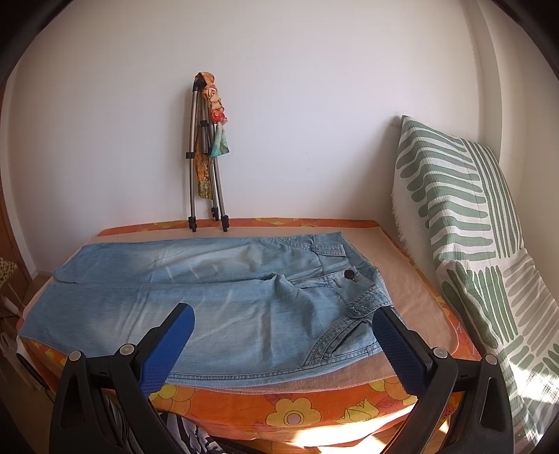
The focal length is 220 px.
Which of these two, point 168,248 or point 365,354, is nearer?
point 365,354

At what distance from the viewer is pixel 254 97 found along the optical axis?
0.560m

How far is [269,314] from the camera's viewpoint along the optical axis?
36.3 cm

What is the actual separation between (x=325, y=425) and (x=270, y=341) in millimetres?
155

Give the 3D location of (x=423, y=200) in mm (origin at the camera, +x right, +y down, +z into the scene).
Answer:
(406, -118, 519)

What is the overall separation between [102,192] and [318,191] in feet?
2.894

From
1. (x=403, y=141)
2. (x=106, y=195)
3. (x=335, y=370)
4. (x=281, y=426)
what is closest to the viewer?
(x=281, y=426)

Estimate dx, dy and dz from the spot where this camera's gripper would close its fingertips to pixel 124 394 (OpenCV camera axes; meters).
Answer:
(-0.049, 0.010, -0.089)

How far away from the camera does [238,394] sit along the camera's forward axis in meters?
0.231

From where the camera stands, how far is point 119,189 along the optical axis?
2.196 feet

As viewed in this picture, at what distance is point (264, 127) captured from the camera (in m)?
0.611

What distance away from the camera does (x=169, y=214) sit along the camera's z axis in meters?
0.737

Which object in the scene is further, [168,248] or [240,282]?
[168,248]

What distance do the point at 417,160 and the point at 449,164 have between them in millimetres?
112

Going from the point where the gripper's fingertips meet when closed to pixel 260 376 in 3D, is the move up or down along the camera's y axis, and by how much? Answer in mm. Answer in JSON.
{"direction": "down", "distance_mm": 145}

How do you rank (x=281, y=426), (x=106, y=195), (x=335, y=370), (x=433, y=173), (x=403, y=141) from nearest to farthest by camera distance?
(x=281, y=426) → (x=335, y=370) → (x=433, y=173) → (x=403, y=141) → (x=106, y=195)

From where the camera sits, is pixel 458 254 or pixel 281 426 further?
pixel 458 254

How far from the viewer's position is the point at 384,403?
0.208 metres

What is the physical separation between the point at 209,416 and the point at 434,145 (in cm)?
81.7

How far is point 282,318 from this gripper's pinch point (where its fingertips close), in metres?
0.242

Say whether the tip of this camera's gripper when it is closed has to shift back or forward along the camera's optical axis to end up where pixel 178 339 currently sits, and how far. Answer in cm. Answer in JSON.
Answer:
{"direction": "back", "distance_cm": 4.3}

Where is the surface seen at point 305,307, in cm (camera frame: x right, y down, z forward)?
(4.1, 11.2, 36.1)

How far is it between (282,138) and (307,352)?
59.4 centimetres

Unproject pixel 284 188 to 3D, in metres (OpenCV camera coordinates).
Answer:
(0.008, -0.179, 0.709)

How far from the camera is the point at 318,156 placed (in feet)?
2.160

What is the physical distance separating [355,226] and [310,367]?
1.833 ft

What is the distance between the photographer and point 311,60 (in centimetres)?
49.7
